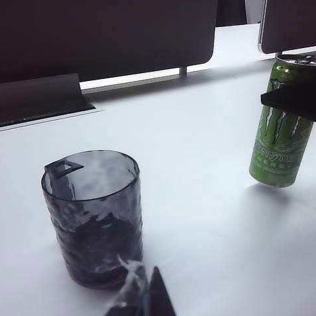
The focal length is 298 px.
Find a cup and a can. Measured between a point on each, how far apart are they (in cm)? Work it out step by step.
Cup: at (94, 217), depth ~ 22.1 cm
Can: at (280, 144), depth ~ 32.8 cm
Offset across the image ~ 18.5 cm
Depth offset = 32.8 - 22.1 = 10.7 cm
Straight-line distance = sqrt(offset across the image**2 + depth offset**2) = sqrt(18.5**2 + 10.7**2) = 21.4 cm
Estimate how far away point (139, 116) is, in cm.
59.6
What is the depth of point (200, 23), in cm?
79.1
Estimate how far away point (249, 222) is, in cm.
33.3
